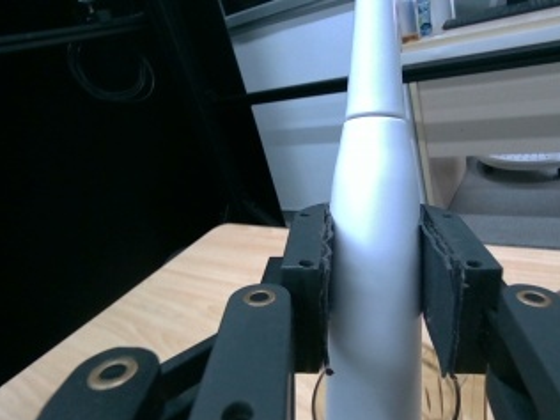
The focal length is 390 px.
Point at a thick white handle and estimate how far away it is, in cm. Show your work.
Position in the image: (373, 266)
Opposite edges: (332, 212), (418, 213)
Size in pixels = sqrt((418 - 332)^2 + (213 - 212)^2) = 86 px
True size ≈ 2.2 cm
Distance = focal length * true size / size in pixels = 390 * 2.2 / 86 = 10.0 cm
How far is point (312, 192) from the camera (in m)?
1.769
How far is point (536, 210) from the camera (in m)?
1.505
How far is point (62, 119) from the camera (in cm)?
117.0
